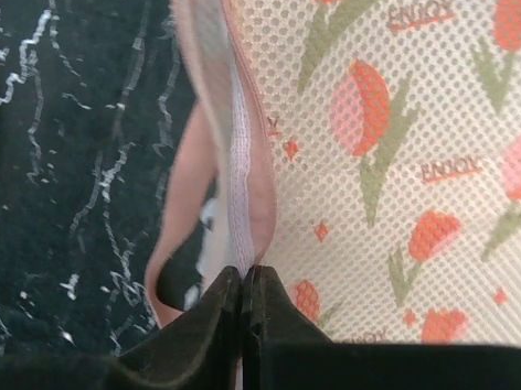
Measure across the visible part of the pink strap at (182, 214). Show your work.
True size ~ 1.8 cm
Edges: (164, 210), (198, 219)
Apparent size = sqrt((198 - 164)**2 + (219 - 210)**2) = 35 px
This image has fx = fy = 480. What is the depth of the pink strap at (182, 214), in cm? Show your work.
Depth = focal length * true size / apparent size = 480 * 1.8 / 35 = 24.7 cm
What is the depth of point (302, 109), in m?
0.154
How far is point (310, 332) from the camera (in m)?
0.092
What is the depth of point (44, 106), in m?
0.230
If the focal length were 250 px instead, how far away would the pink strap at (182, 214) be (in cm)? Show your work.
Depth = focal length * true size / apparent size = 250 * 1.8 / 35 = 12.9 cm
